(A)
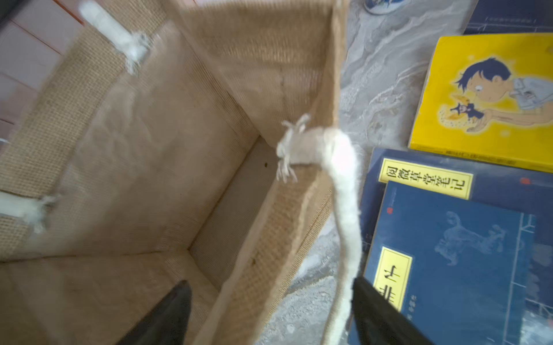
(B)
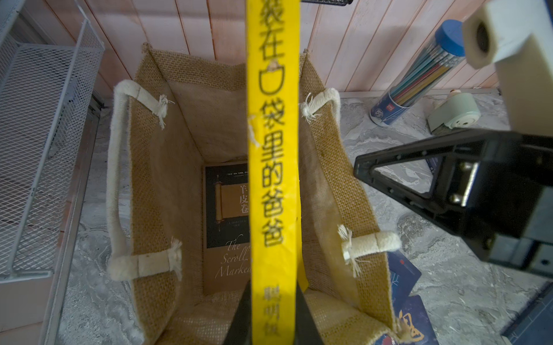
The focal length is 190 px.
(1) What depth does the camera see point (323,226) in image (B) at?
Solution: approximately 20.3 cm
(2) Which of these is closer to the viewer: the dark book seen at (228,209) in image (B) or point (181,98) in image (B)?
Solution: point (181,98) in image (B)
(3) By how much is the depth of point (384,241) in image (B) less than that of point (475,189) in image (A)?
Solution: 6.3 cm
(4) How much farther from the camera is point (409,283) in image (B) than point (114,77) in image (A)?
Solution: 19.3 cm
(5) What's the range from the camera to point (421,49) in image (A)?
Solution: approximately 28.8 cm
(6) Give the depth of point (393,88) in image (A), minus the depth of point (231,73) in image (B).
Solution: 6.5 cm
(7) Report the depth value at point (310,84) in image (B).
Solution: approximately 20.7 cm
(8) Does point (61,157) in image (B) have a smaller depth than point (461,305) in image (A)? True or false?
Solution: false
